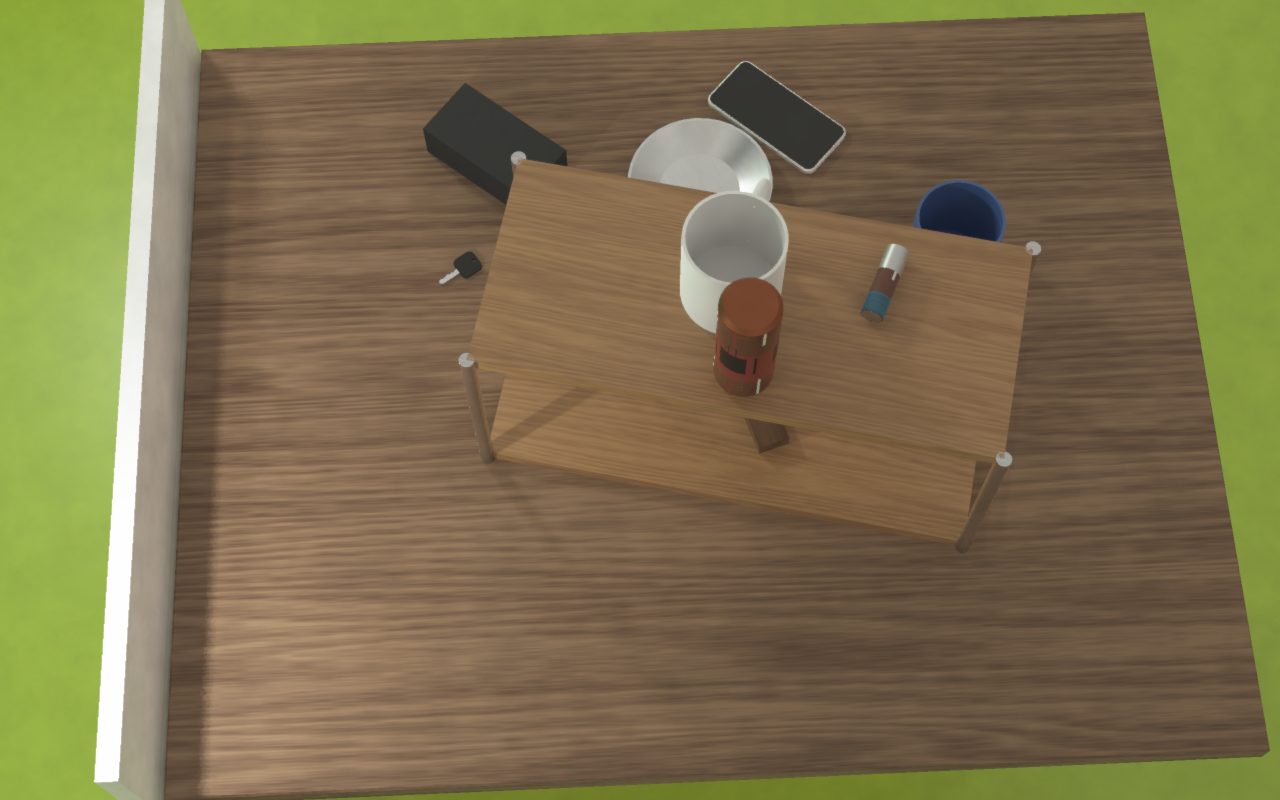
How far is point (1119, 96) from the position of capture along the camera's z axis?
81.29 inches

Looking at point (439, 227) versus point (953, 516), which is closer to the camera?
point (953, 516)

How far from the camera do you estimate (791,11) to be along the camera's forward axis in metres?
2.984

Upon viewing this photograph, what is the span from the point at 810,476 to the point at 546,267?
0.355 m

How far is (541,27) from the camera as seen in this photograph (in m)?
2.974

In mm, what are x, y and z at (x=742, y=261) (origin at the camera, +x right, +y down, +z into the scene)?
(91, -123, 1720)

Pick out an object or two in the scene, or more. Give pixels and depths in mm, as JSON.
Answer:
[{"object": "box", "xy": [485, 141], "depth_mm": 1991}, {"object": "battery", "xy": [885, 283], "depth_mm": 1692}]

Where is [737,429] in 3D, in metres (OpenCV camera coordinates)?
(0.096, 0.029, 1.905)

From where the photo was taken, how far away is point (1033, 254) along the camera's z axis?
1.726 metres

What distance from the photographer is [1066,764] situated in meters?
1.814

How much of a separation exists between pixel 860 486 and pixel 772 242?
1.036ft

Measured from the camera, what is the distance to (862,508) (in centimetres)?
187.2

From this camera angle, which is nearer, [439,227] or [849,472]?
[849,472]

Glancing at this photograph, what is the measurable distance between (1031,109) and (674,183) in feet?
1.286

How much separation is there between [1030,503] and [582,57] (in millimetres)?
677

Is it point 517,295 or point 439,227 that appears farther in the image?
point 439,227

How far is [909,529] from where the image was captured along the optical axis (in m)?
1.864

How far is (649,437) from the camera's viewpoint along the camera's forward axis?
190.2 cm
